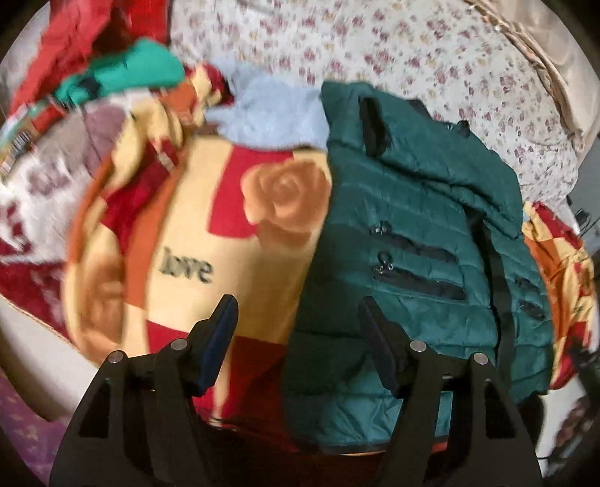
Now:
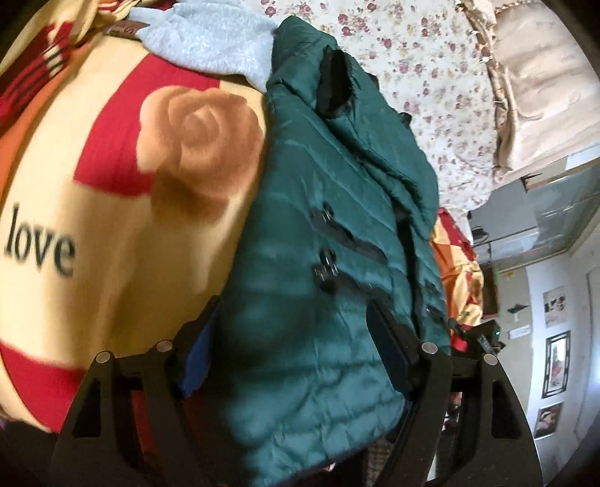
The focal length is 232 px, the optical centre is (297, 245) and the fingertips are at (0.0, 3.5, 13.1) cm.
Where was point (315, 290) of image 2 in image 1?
[373, 282]
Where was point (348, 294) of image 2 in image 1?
[408, 286]
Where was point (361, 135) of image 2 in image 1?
[408, 160]
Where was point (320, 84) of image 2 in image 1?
[364, 130]
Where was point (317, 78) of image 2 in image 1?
[360, 126]
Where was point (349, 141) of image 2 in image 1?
[402, 168]
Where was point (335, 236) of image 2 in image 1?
[393, 243]
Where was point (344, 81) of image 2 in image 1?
[378, 121]
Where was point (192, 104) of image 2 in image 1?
[276, 174]
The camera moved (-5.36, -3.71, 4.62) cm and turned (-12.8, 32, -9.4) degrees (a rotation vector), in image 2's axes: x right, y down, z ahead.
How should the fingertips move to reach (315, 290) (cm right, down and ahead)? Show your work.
Same point in image 1: (373, 282)
Lens distortion: small
Corrected for the turn = (373, 282) rotated by (12.8, -32, 9.4) degrees = (237, 229)
Disparity in x = 237 − 315 = -78 px
Pixels from centre = 237 − 297 = -60 px
Depth = (focal length × move right − pixels from centre × move ahead) / disparity = (232 × (-5.36) − (-60) × 4.62) / (-78) = (-1243.52 − (-277.2)) / (-78) = -966.32 / (-78) = 12.4 cm
Right of the camera = (x − centre x) × depth / focal length = (315 − 297) × 12.4 / 232 = 1.0 cm
Down from the camera = (y − centre y) × depth / focal length = (290 − 245) × 12.4 / 232 = 2.4 cm
Offset = (right, down, depth) − fingertips = (1.0, 2.4, 12.4) − (0.0, 3.5, 13.1) = (1.0, -1.1, -0.7) cm
Between the fingers? maybe
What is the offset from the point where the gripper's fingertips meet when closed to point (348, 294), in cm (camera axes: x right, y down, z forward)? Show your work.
Same point in image 1: (408, 286)
Lens distortion: too large to triangulate
Depth ≈ 15.3 cm
Right of the camera ≈ 3.5 cm
Down from the camera ≈ 3.4 cm
Offset = (right, down, depth) − fingertips = (3.5, 3.4, 15.3) − (0.0, 3.5, 13.1) = (3.5, -0.1, 2.2) cm
Between the fingers? no
